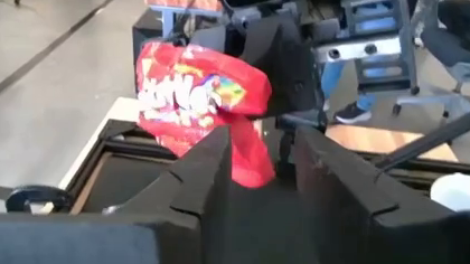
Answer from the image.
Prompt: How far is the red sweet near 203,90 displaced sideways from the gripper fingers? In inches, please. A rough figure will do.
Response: 1 inch to the left or so.

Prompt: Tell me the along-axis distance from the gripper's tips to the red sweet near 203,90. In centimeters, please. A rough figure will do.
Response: 5 centimeters from the fingertips.

